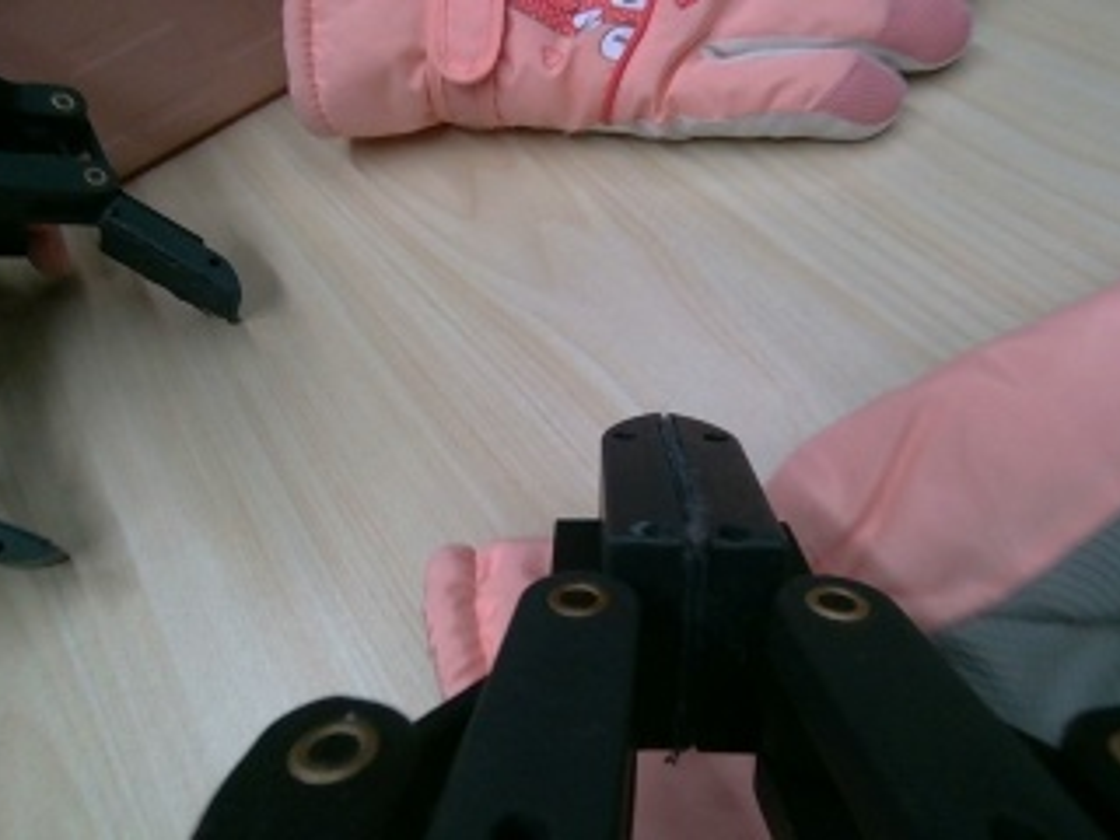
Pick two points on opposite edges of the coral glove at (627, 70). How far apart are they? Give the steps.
Physical size ≈ 17.7 cm
Opposite edges: (292, 70), (901, 70)
Apparent size = 901 - 292 = 609 px
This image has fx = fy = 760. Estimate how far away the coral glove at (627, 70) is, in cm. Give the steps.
Depth = focal length * physical size / apparent size = 760 * 17.7 / 609 = 22.1 cm
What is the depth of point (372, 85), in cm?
23.1
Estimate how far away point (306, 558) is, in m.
0.18
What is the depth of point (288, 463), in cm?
20.0
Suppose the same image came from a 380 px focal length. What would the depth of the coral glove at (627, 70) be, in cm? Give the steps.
Depth = focal length * physical size / apparent size = 380 * 17.7 / 609 = 11.0 cm
